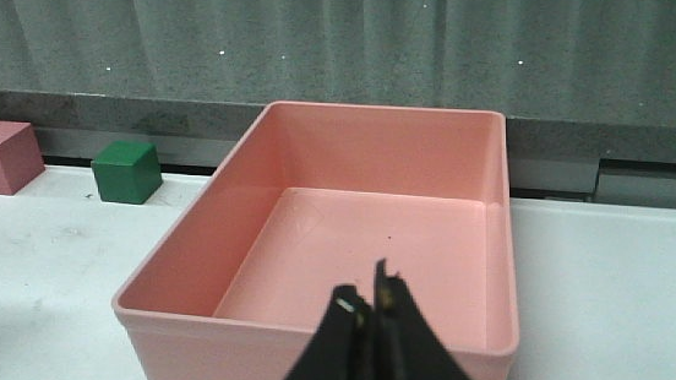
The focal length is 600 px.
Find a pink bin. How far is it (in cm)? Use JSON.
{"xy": [330, 189], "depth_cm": 65.2}
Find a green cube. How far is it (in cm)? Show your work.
Pixel: (127, 177)
Endpoints: (120, 141), (134, 202)
Apparent span = sqrt((134 - 120)^2 + (202 - 141)^2) = 63 px
Actual span ≈ 7.1 cm
Distance = focal length * actual span / apparent span = 600 * 7.1 / 63 = 67.6 cm
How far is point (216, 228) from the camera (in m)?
0.49
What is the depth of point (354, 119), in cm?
60.7
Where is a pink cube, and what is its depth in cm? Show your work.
Pixel: (5, 150)
Endpoints: (7, 121), (7, 194)
Apparent span = 194 - 121 = 73 px
Actual span ≈ 8.3 cm
Distance = focal length * actual span / apparent span = 600 * 8.3 / 73 = 68.2 cm
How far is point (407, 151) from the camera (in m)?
0.61
